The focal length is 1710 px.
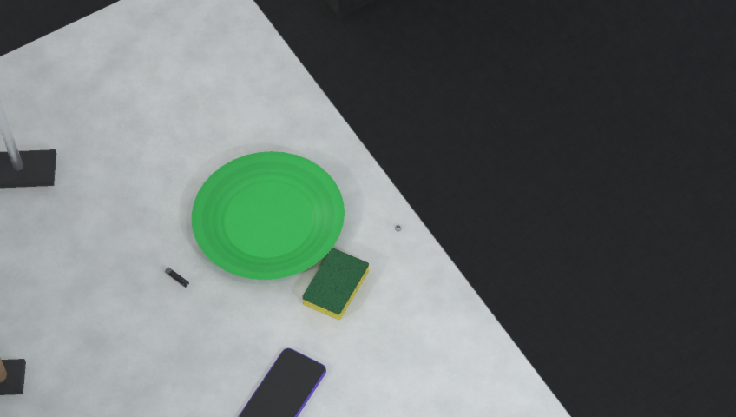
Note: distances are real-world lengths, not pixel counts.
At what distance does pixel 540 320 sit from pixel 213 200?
989 millimetres

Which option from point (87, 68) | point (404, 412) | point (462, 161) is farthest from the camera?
point (462, 161)

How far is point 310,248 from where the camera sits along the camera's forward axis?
8.947 ft

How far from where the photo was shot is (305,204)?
2782mm

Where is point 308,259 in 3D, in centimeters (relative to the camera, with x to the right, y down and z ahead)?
(-9.4, 8.1, 271.0)

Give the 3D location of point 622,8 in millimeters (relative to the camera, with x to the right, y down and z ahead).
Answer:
(593, -466, 3973)

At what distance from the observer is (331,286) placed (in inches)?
105.20

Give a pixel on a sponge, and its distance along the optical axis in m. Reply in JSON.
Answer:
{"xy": [335, 283], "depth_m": 2.674}

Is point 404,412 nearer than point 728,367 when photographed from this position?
Yes

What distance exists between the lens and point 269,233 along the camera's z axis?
2753mm

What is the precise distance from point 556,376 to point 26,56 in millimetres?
1243

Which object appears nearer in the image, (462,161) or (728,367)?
(728,367)

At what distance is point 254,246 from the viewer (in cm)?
274.1

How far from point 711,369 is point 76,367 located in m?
1.407

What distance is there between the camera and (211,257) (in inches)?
106.73

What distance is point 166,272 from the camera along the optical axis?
2.714 meters

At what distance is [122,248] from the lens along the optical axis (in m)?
2.749

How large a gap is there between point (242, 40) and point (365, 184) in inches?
14.80
